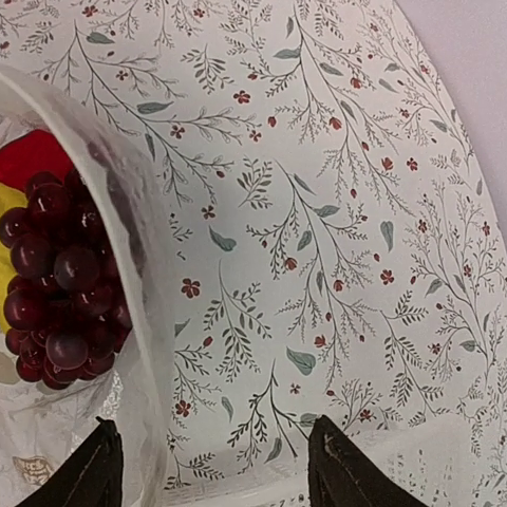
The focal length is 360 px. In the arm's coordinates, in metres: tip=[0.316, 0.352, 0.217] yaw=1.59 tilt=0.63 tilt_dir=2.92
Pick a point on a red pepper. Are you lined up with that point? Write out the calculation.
Red pepper: pixel (35, 152)
Going straight down, the gripper lands at: (172, 356)
Offset right in the image ≈ -0.095 m
Offset up in the image ≈ 0.138 m
Image right, in the arm's axes = (cos(yaw), sin(yaw)) = (cos(1.59), sin(1.59)) = (-0.019, 1.000)
Image up, in the arm's axes = (-sin(yaw), cos(yaw)) = (-1.000, -0.019)
Move = offset right · image right + offset up · image up = -0.095 · (-0.019, 1.000) + 0.138 · (-1.000, -0.019) = (-0.136, -0.098) m
Target = tip + move = (0.316, 0.352) + (-0.136, -0.098) = (0.180, 0.254) m
Distance to move = √((-0.136)² + (-0.098)²) = 0.168 m
Lined up (within 0.02 m)? 0.168 ≥ 0.02, so no
